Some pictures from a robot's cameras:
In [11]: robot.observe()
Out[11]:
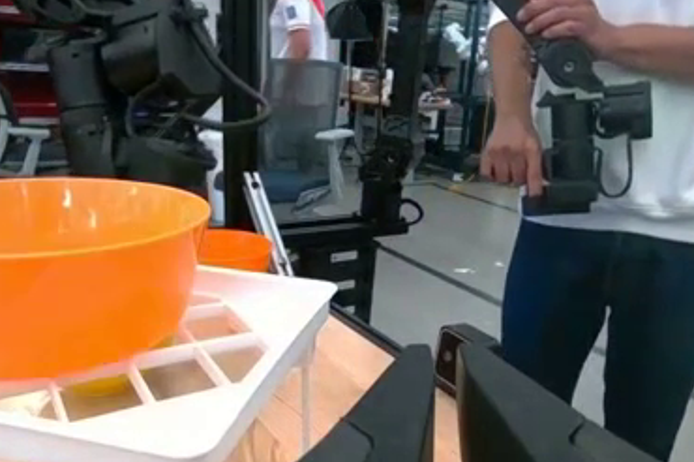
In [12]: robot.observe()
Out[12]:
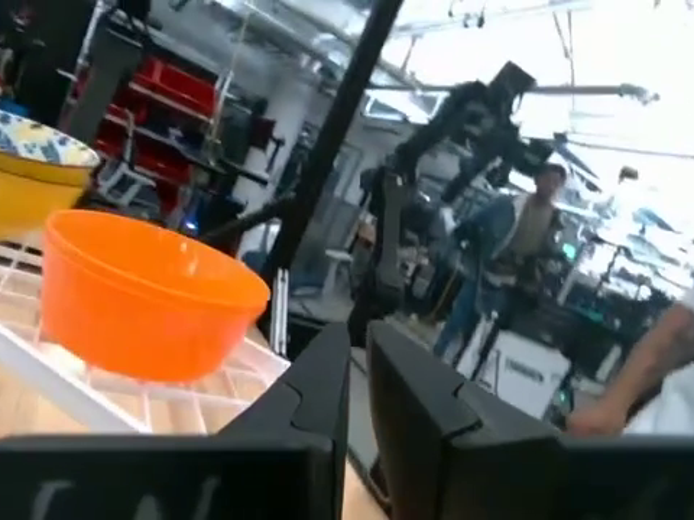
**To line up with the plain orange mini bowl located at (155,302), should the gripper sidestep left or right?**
left

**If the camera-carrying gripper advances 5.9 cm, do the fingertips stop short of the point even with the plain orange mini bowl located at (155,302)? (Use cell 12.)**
Yes.

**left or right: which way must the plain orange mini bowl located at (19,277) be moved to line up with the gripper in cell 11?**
right

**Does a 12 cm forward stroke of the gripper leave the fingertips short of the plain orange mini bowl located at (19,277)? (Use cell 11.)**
No.

